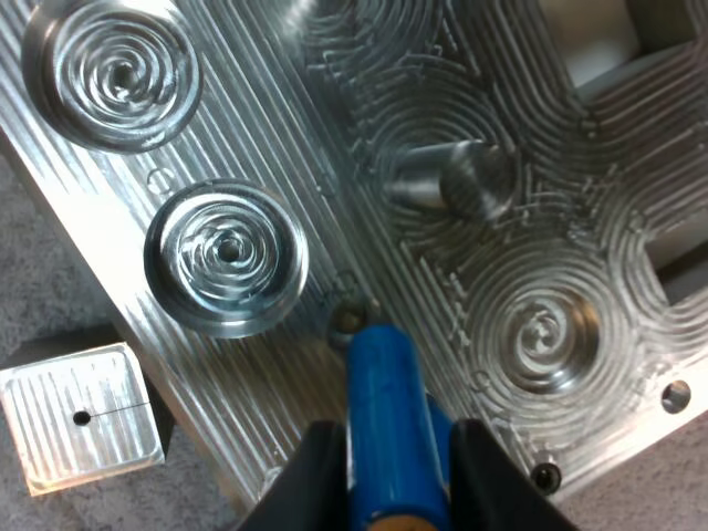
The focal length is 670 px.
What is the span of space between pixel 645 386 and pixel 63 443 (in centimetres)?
17.2

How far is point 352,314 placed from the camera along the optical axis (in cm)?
18.0

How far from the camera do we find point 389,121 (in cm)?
17.5

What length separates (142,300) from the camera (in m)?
0.170

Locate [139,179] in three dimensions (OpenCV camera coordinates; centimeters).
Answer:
(-5.4, -2.4, 16.5)

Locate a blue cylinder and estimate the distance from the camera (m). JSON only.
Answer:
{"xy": [381, 414], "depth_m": 0.119}

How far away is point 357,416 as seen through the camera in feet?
0.394

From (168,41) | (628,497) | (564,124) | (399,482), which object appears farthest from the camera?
(628,497)

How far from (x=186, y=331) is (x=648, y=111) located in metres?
0.140

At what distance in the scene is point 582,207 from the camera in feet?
0.621

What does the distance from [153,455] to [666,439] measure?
19.8cm

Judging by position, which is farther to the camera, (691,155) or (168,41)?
(691,155)

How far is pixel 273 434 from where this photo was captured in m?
0.181

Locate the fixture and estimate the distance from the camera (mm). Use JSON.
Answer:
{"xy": [531, 210], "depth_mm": 186}

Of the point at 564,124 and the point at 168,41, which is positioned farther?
the point at 564,124

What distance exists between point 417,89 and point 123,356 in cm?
11.3

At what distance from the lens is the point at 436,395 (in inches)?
7.42

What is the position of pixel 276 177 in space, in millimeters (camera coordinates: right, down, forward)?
(-22, -25, 172)

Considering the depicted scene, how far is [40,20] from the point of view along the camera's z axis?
0.515ft
